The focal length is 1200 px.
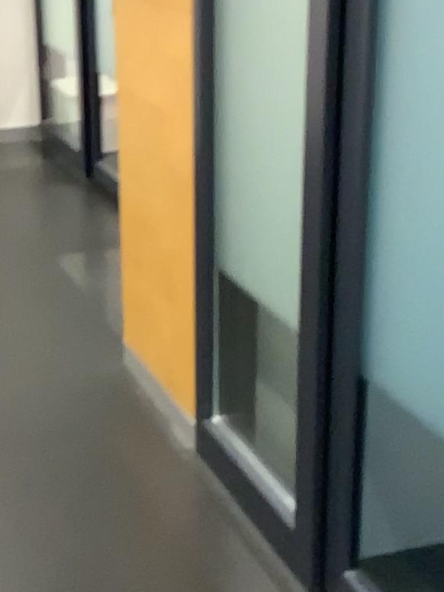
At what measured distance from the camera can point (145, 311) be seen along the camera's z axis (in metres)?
3.22

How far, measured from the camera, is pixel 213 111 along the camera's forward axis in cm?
271

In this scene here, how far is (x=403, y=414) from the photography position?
2.48 meters

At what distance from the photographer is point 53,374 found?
11.2 feet

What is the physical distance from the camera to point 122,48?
313 cm

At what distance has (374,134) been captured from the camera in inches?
81.1

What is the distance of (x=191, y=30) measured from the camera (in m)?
2.67

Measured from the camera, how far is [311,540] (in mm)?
2361

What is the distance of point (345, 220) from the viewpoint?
2.07m

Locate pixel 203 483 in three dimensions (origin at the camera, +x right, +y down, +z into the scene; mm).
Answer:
(-47, 448, 2892)
